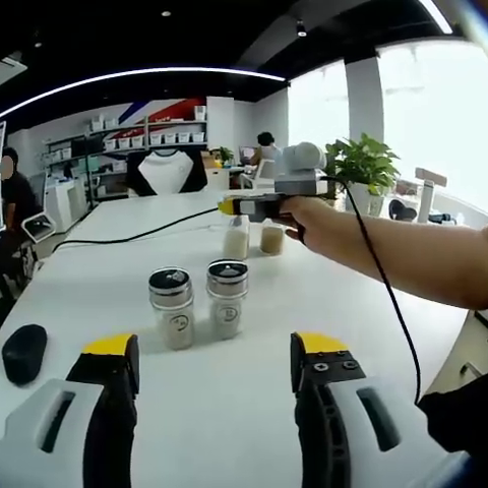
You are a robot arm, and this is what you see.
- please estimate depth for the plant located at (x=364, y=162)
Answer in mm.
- 727 millimetres
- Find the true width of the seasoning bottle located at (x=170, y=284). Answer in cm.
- 4 centimetres
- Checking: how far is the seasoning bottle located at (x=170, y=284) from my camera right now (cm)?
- 20 centimetres
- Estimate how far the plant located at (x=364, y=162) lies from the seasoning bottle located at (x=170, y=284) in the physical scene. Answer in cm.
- 96 centimetres
